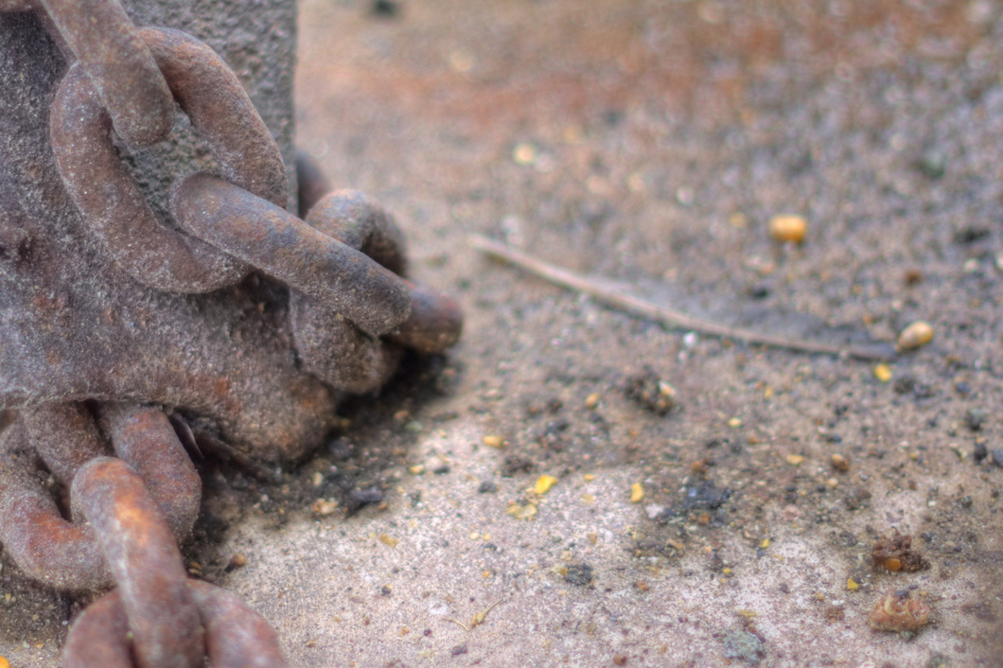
3D distance between the spot at pixel 995,277 and the thin straw on ground located at 651,308: 88 millimeters
3D distance between the spot at pixel 255,358 and the spot at pixel 997,394: 173 millimeters
the spot at pixel 255,358 or the thin straw on ground located at 651,308 farther away: the thin straw on ground located at 651,308
the spot at pixel 530,80 camera range: 515 millimeters
estimated depth of the spot at pixel 995,277: 382 millimeters
distance camera to the spot at pixel 997,394: 345 millimeters
